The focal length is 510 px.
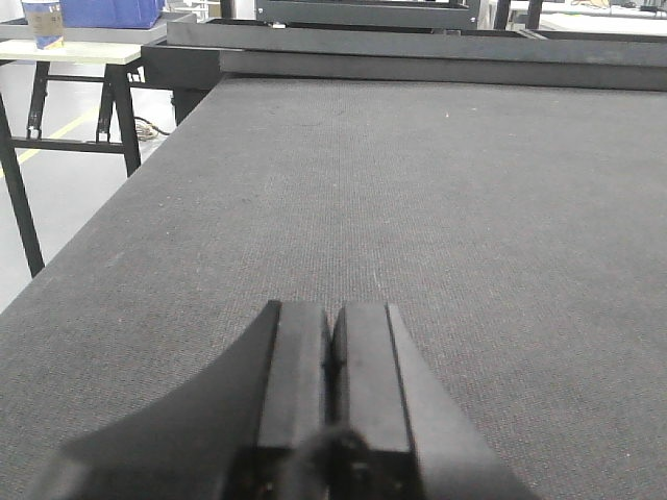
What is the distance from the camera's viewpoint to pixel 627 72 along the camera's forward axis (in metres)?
1.25

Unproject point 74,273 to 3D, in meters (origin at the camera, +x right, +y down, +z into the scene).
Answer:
(-0.177, 0.033, 0.371)

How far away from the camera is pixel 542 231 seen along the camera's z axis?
0.43 m

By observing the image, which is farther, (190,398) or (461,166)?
(461,166)

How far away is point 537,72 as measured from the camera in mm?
1222

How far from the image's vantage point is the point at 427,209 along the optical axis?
46.5cm

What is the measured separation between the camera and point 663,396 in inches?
10.34

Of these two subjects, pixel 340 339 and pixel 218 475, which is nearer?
pixel 218 475

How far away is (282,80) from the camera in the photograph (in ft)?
4.18

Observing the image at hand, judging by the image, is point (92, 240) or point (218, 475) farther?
point (92, 240)

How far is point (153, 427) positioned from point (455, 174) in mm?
515

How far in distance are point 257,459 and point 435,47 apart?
4.266 feet

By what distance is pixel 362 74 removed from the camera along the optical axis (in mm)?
1251

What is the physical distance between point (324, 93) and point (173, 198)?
0.61 m

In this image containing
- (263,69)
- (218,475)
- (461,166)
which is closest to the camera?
(218,475)

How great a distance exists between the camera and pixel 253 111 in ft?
2.87

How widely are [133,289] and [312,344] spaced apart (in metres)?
0.28

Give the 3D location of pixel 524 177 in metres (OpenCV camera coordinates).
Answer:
(0.211, -0.052, 0.537)

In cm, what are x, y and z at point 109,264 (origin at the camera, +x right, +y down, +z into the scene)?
(-15.3, 2.7, 37.5)

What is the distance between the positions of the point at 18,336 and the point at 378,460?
306 mm

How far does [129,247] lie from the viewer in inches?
15.62

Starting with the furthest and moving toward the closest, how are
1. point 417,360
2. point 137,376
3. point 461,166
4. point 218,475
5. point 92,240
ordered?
point 461,166 → point 92,240 → point 137,376 → point 417,360 → point 218,475

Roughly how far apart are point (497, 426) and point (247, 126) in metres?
0.60
